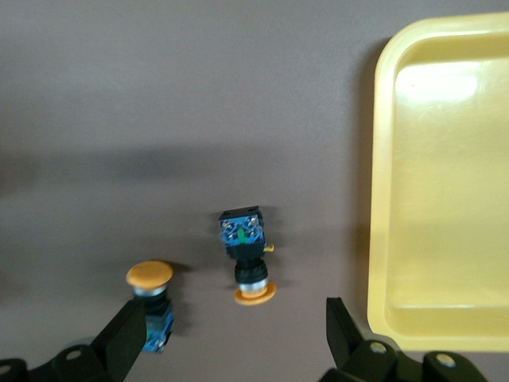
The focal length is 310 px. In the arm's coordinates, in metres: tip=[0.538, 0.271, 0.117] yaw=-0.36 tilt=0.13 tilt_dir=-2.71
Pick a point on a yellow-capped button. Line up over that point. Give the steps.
Yellow-capped button: pixel (151, 274)
Where the gripper would land: (252, 241)
Error right in the image ≈ -0.090 m
Error up in the image ≈ -0.035 m
Image right, in the arm's axes = (cos(yaw), sin(yaw)) = (cos(-0.36), sin(-0.36)) = (0.936, -0.352)
Image up, in the arm's axes = (-sin(yaw), cos(yaw)) = (0.352, 0.936)
Move = error right · image right + error up · image up = -0.090 · (0.936, -0.352) + (-0.035) · (0.352, 0.936) = (-0.097, -0.001) m
Target = tip + move = (0.538, 0.271) + (-0.097, -0.001) = (0.441, 0.270) m
Distance to move = √((-0.097)² + (-0.001)²) = 0.097 m
Lined up before the move (within 0.02 m)? 0.097 ≥ 0.02, so no
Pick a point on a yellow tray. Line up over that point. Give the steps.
Yellow tray: pixel (439, 296)
Where the gripper would land: (252, 241)
Error right in the image ≈ 0.171 m
Error up in the image ≈ -0.062 m
Image right, in the arm's axes = (cos(yaw), sin(yaw)) = (cos(-0.36), sin(-0.36)) = (0.936, -0.352)
Image up, in the arm's axes = (-sin(yaw), cos(yaw)) = (0.352, 0.936)
Move = error right · image right + error up · image up = 0.171 · (0.936, -0.352) + (-0.062) · (0.352, 0.936) = (0.138, -0.118) m
Target = tip + move = (0.538, 0.271) + (0.138, -0.118) = (0.676, 0.153) m
Distance to move = √(0.138² + (-0.118)²) = 0.182 m
Lined up before the move (within 0.02 m)? 0.182 ≥ 0.02, so no
